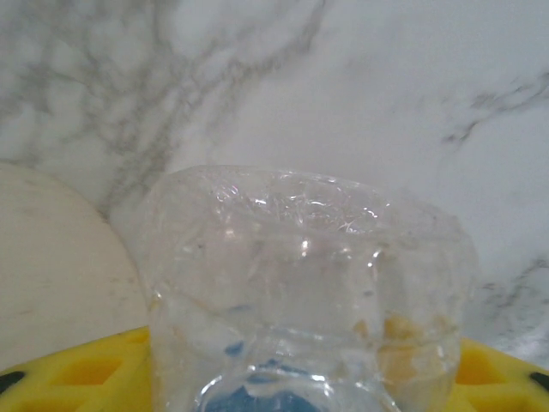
Report the depth value at pixel column 508, row 102. Report lengths in meters. I'd say 0.150 meters.
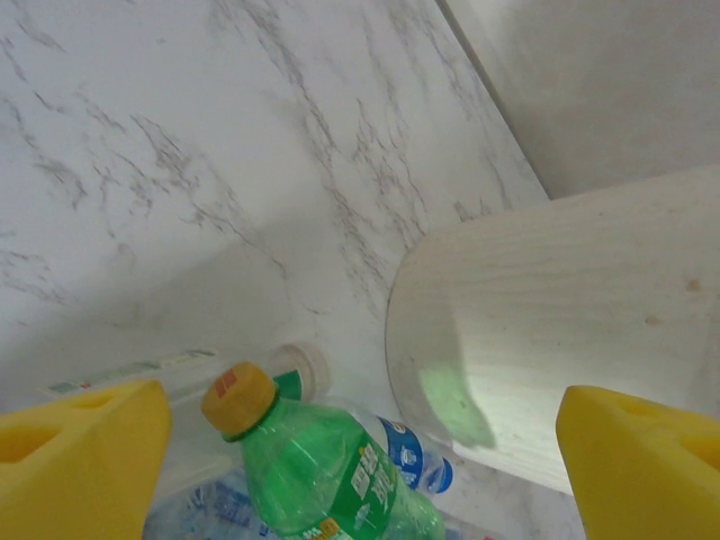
Report the depth value at the yellow-capped green bottle at column 326, row 478. Report lengths in meters. I'd say 0.190 meters.
